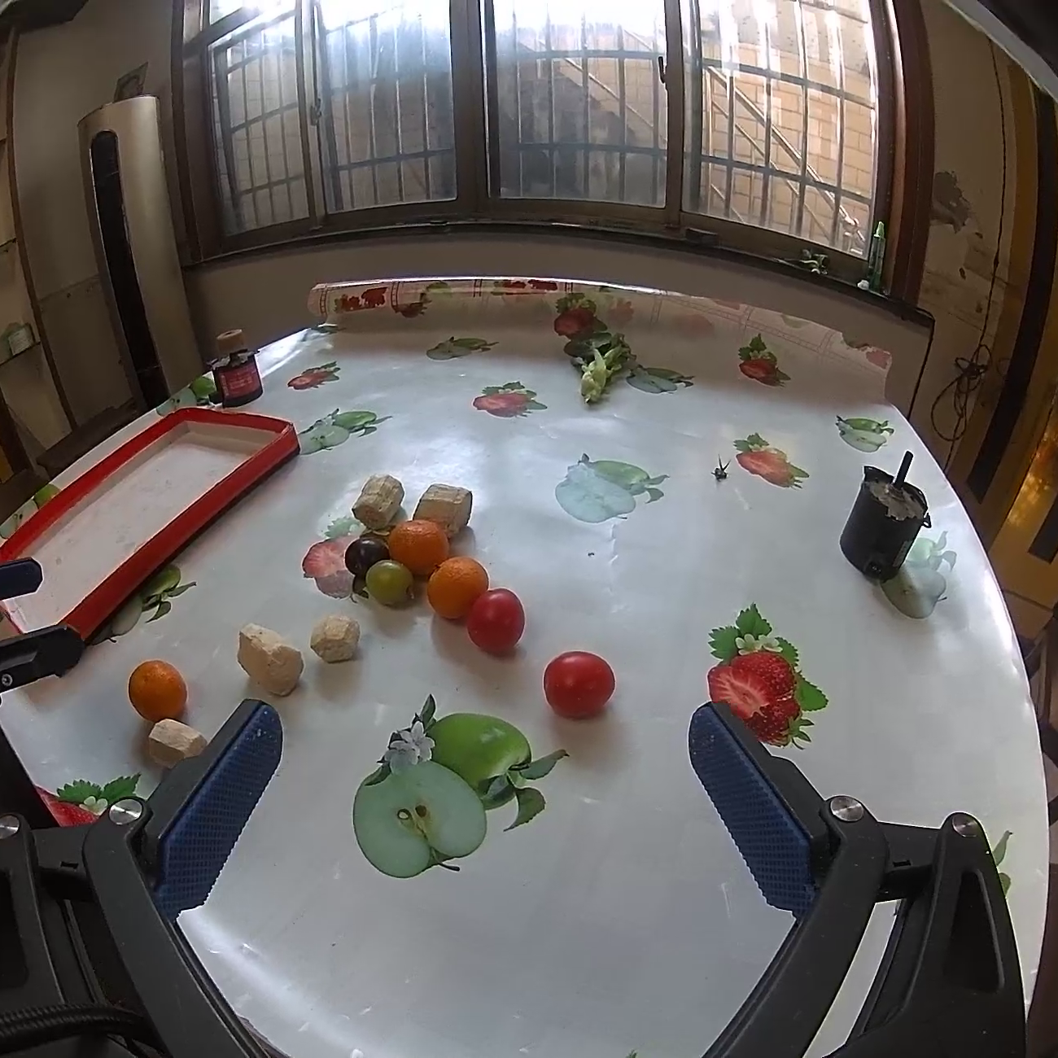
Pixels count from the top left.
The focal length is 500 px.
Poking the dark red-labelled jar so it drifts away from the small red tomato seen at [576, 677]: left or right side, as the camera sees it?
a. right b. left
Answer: a
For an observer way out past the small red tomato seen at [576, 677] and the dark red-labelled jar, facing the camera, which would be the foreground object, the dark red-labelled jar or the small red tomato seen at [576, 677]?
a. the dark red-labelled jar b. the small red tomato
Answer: a
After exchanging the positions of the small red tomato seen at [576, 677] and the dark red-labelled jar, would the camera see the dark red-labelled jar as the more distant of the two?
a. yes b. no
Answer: b
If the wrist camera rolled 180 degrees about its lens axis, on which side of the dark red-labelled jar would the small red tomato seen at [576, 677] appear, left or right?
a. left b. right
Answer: a
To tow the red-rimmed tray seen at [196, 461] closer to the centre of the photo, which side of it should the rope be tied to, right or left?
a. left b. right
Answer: b
